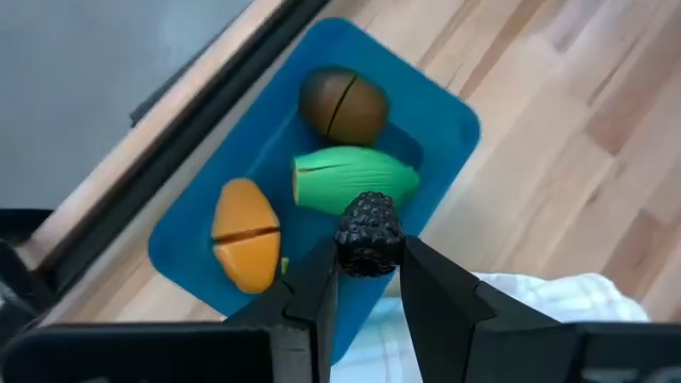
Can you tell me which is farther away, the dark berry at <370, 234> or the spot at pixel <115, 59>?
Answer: the spot at pixel <115, 59>
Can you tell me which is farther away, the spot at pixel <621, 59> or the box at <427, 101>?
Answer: the spot at pixel <621, 59>
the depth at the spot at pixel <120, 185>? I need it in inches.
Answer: 9.3 inches
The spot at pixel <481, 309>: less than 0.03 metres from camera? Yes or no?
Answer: no
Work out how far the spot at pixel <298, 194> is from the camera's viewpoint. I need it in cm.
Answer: 22.3 centimetres
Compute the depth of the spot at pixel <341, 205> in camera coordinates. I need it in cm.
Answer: 23.2 centimetres
